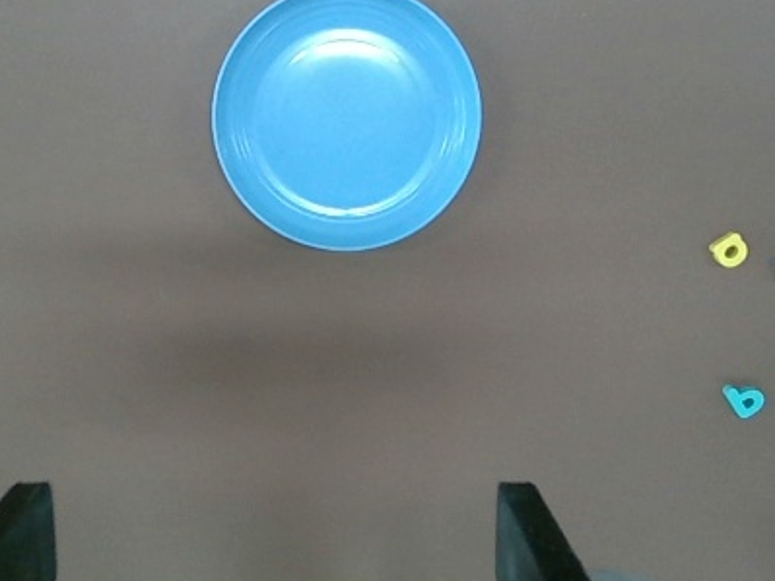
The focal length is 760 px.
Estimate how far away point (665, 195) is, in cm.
59.6
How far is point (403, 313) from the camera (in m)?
0.606
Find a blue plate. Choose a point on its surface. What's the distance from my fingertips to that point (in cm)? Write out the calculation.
Where the fingertips would meet: pixel (277, 499), depth: about 16.4 cm
Blue plate: pixel (346, 109), depth: about 56.9 cm
Forward = object depth - fingertip depth = 56.9 - 16.4 = 40.5 cm
Right of the fingertips: about 2.7 cm
Down from the fingertips: about -14.1 cm
Distance = sqrt(forward^2 + right^2 + down^2) = sqrt(40.5^2 + 2.7^2 + (-14.1)^2) = 43.0 cm
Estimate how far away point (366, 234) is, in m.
0.574
